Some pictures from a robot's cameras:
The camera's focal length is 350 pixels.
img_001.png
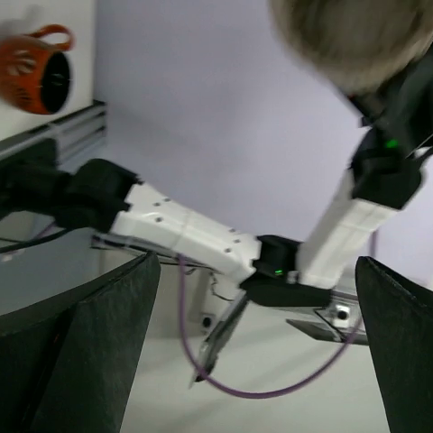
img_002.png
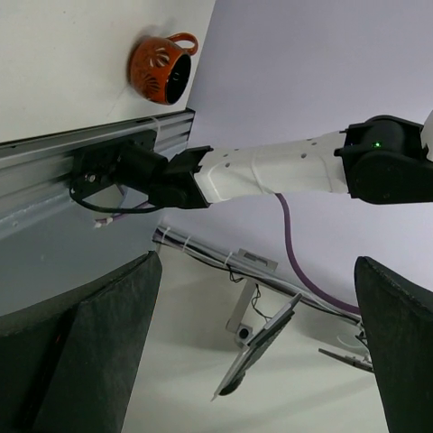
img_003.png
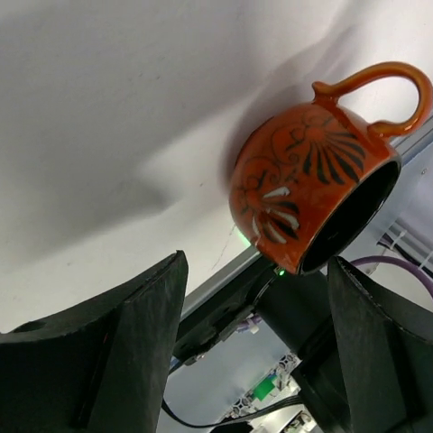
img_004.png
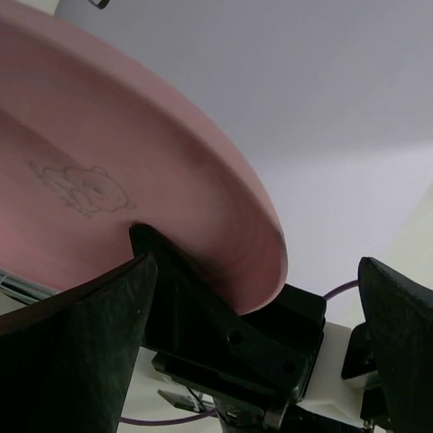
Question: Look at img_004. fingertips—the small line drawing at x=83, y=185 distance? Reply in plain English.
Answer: The distance from the fingertips to the small line drawing at x=83, y=185 is 9.1 centimetres.

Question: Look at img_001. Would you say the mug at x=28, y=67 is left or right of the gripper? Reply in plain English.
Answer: In the photo, the mug at x=28, y=67 is found to the left of the gripper.

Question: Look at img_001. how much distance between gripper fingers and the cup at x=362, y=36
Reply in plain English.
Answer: Measured at the fingertips, my distance to the cup at x=362, y=36 is 10.9 centimetres.

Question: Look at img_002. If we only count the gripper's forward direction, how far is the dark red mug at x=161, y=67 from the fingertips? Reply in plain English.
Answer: The approach depth from the fingertips to the dark red mug at x=161, y=67 is about 33.7 centimetres.

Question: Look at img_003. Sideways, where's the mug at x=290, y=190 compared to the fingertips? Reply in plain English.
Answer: In the left-right direction, the mug at x=290, y=190 is displaced from the claw by 1.4 centimetres to the right.

